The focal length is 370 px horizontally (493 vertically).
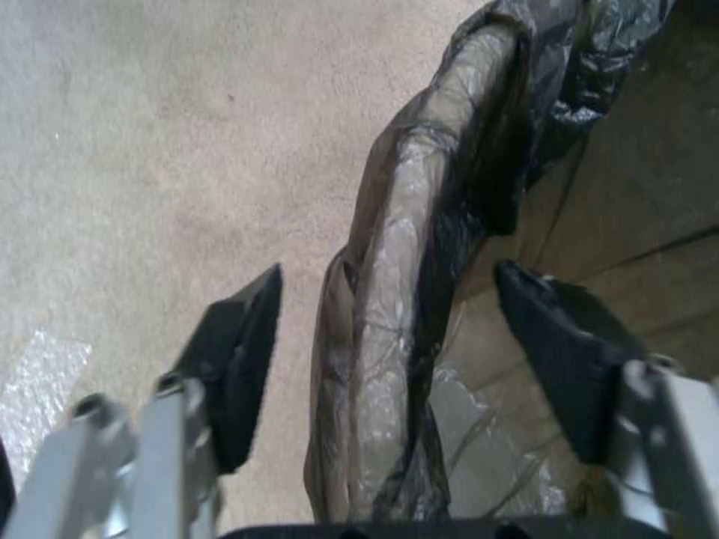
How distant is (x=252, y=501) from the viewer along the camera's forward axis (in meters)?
0.292

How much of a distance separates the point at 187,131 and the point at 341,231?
172mm

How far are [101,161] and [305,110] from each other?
200 mm

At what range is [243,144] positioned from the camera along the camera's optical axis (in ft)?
1.233

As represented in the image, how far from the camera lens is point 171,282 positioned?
32.4 centimetres

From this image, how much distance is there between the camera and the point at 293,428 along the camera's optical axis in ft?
1.018

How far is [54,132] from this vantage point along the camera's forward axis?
0.343m

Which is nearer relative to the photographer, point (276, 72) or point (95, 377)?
point (95, 377)

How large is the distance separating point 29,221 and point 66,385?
0.388 feet

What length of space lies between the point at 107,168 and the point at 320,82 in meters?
0.223

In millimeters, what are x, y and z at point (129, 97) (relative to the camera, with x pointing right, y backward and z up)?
(-229, -367, 133)

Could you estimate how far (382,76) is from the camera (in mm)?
436

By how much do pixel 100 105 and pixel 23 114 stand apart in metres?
0.064

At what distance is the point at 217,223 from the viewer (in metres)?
0.347

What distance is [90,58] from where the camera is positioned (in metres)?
0.371

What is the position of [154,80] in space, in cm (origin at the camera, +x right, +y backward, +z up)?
(-21.0, -37.7, 15.0)

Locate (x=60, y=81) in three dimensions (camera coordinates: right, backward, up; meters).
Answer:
(-0.293, -0.359, 0.143)

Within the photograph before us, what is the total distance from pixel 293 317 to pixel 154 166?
0.174 m

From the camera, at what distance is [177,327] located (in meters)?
0.315
